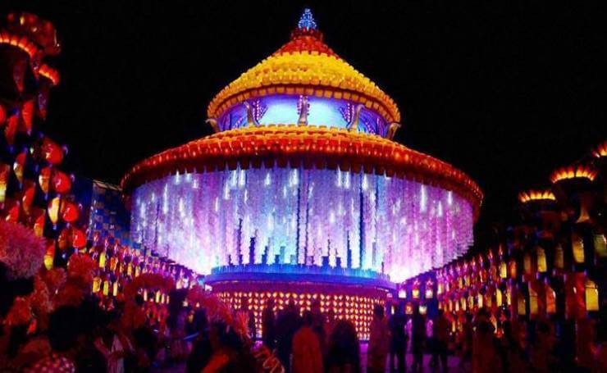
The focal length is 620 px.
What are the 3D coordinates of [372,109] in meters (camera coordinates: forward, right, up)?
(16.17, 1.81, 2.01)

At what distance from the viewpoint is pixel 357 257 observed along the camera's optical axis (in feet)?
44.1

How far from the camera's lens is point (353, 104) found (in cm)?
1579

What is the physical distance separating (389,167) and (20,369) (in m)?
9.35

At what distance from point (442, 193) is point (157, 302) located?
52.7 feet

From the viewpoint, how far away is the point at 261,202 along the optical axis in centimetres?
1273

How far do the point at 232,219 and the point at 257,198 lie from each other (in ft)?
2.55

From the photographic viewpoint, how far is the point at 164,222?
14.1 meters

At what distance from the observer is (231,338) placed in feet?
15.8

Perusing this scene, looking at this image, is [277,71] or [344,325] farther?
[277,71]

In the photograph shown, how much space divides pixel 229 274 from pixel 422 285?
43.9 feet

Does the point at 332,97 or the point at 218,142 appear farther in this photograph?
the point at 332,97

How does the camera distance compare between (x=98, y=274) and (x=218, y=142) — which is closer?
(x=218, y=142)

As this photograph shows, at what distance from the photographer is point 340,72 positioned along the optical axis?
15859 millimetres

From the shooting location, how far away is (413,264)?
14.1 meters

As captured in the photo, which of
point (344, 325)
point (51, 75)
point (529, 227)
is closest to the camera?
point (344, 325)

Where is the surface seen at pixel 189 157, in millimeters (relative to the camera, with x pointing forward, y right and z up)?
(12875, -2374, 596)

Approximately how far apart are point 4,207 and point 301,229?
18.3 feet

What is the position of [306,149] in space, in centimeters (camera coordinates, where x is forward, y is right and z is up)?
(1226, 6, 73)

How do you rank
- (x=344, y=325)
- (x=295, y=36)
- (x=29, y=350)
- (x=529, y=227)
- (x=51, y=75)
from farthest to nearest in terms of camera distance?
(x=295, y=36), (x=529, y=227), (x=51, y=75), (x=344, y=325), (x=29, y=350)

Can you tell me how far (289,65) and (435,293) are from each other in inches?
544

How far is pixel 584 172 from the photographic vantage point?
12.0 metres

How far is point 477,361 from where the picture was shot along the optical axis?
952 centimetres
